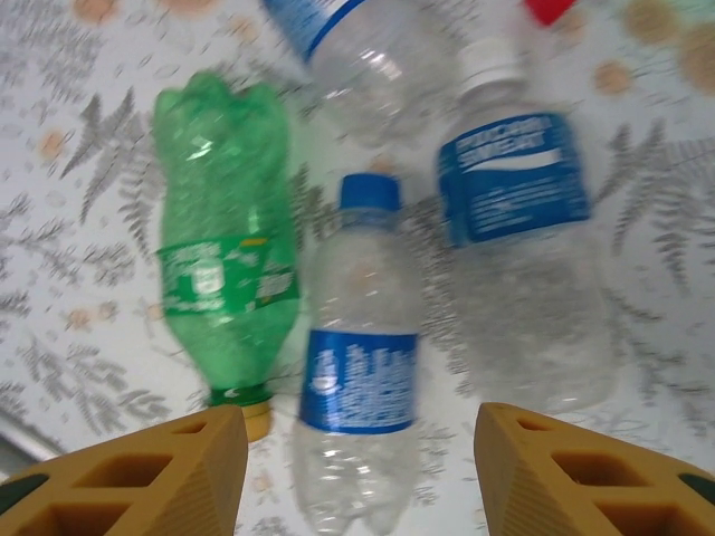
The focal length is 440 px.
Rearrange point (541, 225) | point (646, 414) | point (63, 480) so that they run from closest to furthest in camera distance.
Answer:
point (63, 480), point (541, 225), point (646, 414)

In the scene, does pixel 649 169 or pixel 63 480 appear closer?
pixel 63 480

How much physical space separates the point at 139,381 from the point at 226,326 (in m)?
0.09

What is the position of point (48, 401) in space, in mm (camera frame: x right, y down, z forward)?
(-167, 73, 235)

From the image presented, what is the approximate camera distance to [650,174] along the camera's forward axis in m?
0.23

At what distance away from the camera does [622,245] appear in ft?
0.77

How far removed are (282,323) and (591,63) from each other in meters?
0.21

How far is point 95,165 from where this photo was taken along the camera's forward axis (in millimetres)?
239

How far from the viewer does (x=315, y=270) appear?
0.689 ft

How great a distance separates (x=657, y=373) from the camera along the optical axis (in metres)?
0.23

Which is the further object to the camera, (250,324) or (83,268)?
(83,268)

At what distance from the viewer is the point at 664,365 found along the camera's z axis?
23.2cm

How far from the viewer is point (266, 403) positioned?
0.20 meters

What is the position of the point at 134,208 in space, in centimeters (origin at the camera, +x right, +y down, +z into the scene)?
(-12.2, -3.2, 23.8)

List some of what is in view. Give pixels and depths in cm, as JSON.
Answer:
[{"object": "blue cap", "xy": [370, 192], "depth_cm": 20.4}, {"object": "green bottle", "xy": [223, 235], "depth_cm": 18.5}]

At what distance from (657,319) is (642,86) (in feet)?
0.41

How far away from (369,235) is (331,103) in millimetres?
63

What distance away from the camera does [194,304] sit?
17.6 cm
